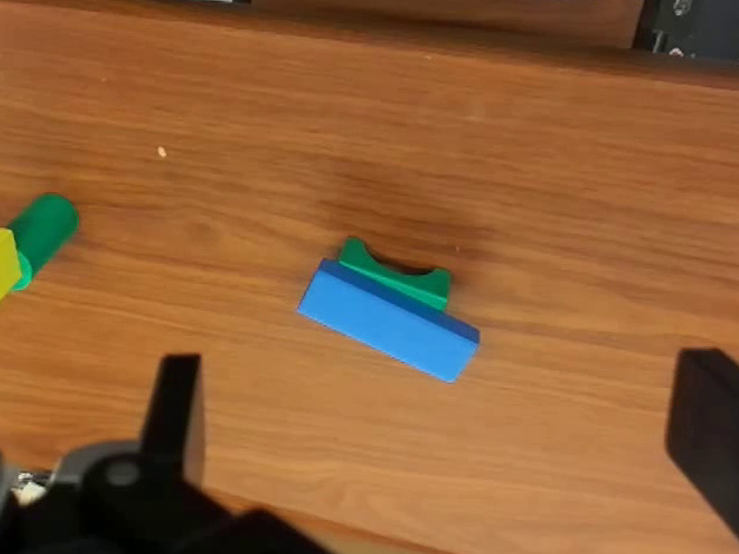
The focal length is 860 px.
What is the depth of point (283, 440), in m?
0.564
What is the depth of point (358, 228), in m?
0.470
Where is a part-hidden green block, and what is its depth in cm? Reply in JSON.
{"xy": [395, 279], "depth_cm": 44.6}
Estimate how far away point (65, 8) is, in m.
0.442
